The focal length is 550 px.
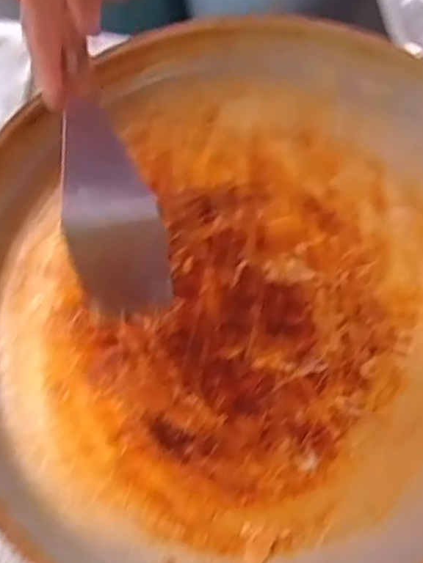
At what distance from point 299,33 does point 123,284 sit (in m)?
0.296

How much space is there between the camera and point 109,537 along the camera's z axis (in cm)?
45.2

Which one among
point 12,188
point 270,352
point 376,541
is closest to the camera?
point 376,541

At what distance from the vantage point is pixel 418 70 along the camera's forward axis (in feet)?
1.813

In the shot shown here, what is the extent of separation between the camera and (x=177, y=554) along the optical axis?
1.457 ft

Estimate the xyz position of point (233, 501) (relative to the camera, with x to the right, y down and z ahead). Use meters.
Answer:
(0.019, 0.193, 0.456)

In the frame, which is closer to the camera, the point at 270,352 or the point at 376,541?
the point at 376,541

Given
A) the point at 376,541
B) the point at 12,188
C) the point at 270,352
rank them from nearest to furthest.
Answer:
the point at 376,541 < the point at 270,352 < the point at 12,188

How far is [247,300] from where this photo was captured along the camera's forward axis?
527mm

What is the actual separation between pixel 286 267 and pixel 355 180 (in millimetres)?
113

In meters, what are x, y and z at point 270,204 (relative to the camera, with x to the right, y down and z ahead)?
(0.060, -0.068, 0.559)

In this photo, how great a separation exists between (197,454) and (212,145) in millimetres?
305

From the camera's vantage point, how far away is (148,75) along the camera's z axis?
1.976 ft

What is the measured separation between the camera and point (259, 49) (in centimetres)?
58.9

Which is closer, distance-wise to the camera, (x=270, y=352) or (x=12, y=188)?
(x=270, y=352)

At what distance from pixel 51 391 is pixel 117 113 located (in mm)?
278

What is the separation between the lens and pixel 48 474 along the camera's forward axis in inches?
18.89

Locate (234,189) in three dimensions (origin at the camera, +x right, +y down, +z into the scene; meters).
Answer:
(0.027, -0.083, 0.571)

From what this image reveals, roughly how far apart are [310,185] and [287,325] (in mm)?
144

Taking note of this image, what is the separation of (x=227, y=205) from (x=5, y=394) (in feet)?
0.884

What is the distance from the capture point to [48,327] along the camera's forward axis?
1.758ft

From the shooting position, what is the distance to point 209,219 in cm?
56.2
